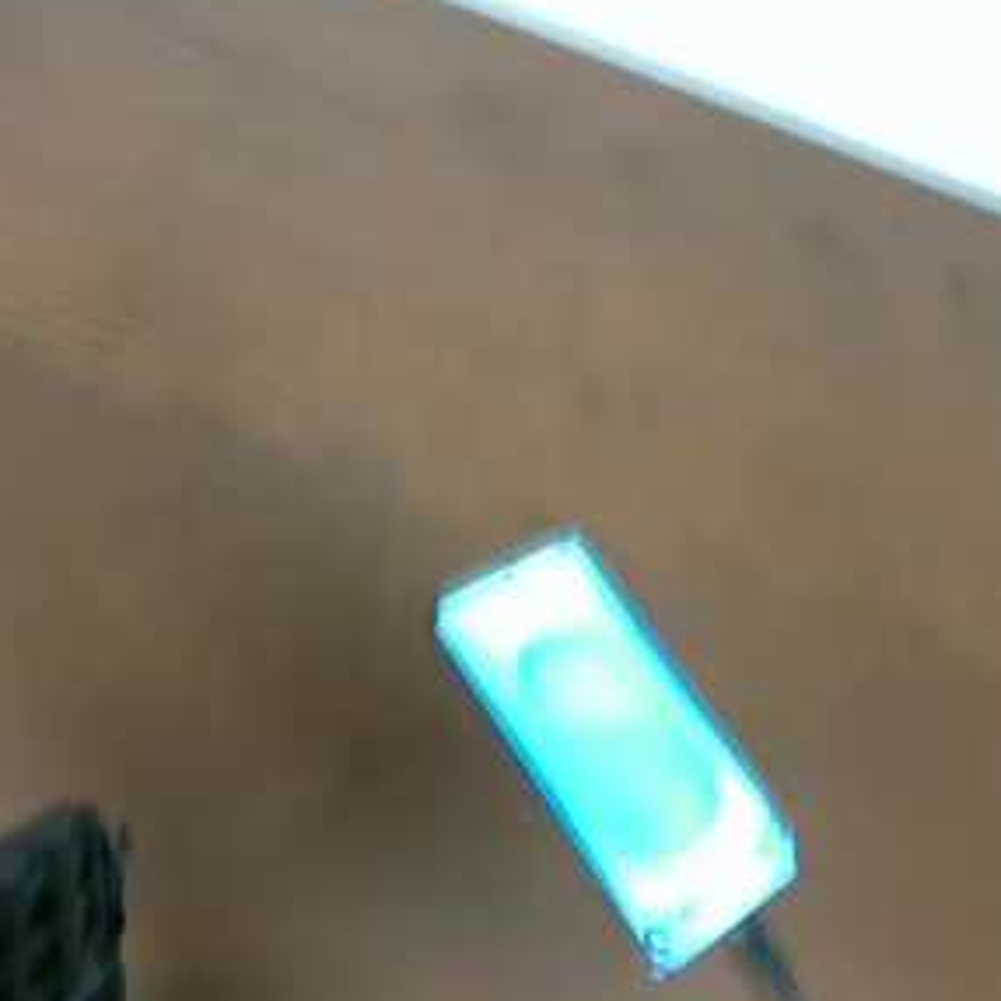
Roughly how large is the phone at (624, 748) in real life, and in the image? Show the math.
True size: about 15.0 cm
Endpoints: (505, 565), (740, 926)
Size in the image = sqrt((740 - 505)^2 + (926 - 565)^2) = 431 px
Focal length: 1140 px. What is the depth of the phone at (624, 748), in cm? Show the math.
Depth = focal length * true size / size in the image = 1140 * 15.0 / 431 = 39.7 cm
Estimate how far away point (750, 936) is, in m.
0.379
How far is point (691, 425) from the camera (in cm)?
51.3
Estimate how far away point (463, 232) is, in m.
0.537
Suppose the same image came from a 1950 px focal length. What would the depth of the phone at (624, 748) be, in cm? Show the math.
Depth = focal length * true size / size in the image = 1950 * 15.0 / 431 = 67.9 cm
